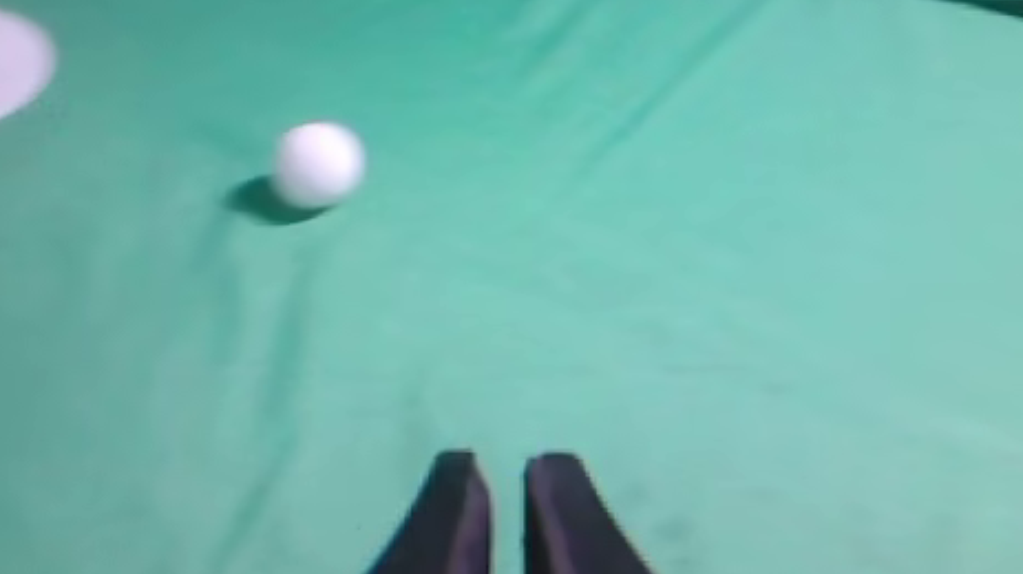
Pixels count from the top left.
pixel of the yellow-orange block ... Not in the image.
